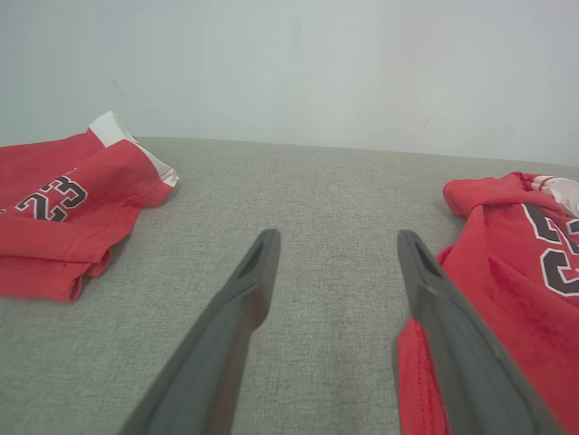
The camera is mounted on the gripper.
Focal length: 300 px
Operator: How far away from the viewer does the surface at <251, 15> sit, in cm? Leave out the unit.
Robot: 48.7
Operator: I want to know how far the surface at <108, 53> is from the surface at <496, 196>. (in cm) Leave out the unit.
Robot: 63.4
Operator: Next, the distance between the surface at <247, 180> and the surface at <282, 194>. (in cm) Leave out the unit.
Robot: 4.4
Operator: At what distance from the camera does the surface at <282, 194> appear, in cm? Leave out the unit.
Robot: 28.8
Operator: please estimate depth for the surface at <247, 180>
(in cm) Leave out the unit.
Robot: 30.8
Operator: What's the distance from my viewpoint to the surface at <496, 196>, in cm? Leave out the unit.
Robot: 22.8
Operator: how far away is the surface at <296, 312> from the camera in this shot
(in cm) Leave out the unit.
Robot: 18.1
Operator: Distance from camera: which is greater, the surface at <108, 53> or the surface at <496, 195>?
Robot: surface at <108, 53>
